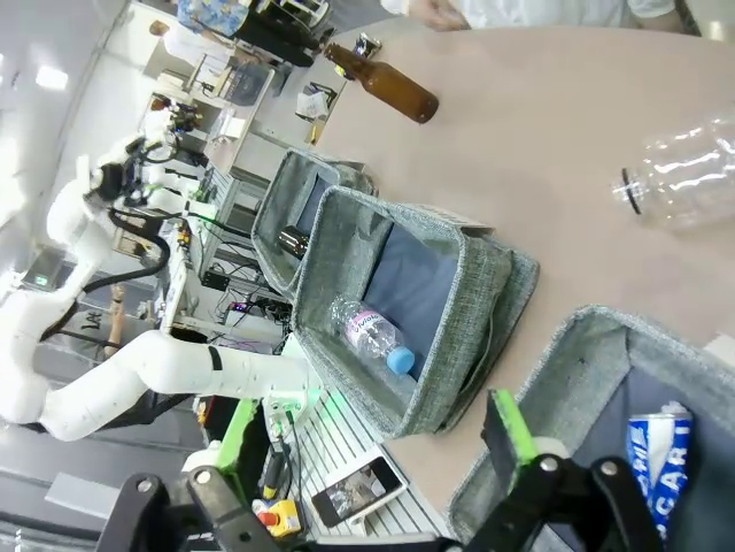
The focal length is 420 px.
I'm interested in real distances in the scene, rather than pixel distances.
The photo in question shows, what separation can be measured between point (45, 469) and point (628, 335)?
381.1 centimetres

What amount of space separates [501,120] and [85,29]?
4877 mm

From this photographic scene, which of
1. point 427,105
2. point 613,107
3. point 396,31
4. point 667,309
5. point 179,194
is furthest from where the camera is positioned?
point 396,31

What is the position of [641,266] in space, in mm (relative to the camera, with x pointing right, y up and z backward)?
(242, 16, -311)

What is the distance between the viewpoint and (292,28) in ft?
11.159

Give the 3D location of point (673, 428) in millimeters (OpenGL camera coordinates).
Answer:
(207, -97, -214)

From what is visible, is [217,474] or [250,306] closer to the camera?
[217,474]

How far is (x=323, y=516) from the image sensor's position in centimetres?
61.5

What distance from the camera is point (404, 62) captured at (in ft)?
2.362

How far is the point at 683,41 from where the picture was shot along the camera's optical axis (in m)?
0.288

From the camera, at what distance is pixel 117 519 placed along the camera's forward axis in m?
0.077

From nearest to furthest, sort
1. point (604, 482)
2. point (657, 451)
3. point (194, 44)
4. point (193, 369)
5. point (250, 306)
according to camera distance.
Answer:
point (604, 482), point (657, 451), point (193, 369), point (250, 306), point (194, 44)

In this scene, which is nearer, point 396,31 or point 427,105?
point 427,105

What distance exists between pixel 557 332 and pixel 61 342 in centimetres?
438.5

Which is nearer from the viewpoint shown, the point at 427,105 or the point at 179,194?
the point at 427,105

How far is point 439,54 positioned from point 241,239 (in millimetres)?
1784

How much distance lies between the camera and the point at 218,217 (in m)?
2.056

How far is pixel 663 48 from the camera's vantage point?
31.0 centimetres

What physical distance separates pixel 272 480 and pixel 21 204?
4416 mm

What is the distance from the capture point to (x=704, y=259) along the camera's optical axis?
0.261 m

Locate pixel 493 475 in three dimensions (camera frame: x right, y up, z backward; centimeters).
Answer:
(10.6, -16.2, -31.6)

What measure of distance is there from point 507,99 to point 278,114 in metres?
3.990

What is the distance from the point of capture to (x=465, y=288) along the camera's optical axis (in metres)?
0.350
